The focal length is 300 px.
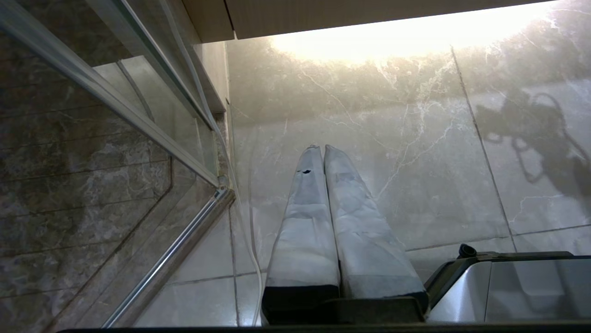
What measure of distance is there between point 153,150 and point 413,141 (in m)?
0.574

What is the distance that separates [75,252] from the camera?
0.582 metres

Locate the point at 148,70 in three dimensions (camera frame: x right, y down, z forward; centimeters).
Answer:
(-17.9, -12.8, 37.2)

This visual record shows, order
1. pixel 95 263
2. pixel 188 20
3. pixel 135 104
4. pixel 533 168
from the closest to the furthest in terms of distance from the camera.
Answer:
pixel 135 104 → pixel 188 20 → pixel 95 263 → pixel 533 168

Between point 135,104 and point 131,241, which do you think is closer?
point 135,104

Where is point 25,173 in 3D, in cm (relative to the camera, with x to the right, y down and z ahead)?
(-55.6, -0.3, 62.7)

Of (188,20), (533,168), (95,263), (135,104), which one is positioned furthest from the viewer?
(533,168)

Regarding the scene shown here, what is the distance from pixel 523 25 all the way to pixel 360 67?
0.441 metres

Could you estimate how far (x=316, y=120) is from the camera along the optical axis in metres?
0.692

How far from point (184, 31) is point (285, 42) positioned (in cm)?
37.2

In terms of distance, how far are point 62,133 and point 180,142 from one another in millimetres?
411

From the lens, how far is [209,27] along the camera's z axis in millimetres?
474

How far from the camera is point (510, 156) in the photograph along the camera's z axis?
2.167 ft

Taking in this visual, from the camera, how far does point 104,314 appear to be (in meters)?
0.547

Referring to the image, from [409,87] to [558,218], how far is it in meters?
0.421

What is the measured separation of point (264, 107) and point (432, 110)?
0.394 metres

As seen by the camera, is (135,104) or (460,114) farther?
(460,114)

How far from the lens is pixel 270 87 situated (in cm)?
71.4

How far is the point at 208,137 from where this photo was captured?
24.26 inches

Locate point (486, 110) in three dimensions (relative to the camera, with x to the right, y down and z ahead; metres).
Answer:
(0.455, -0.149, 0.691)

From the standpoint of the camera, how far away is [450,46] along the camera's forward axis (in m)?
0.739

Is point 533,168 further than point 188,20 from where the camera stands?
Yes

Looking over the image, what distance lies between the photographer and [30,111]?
665 mm
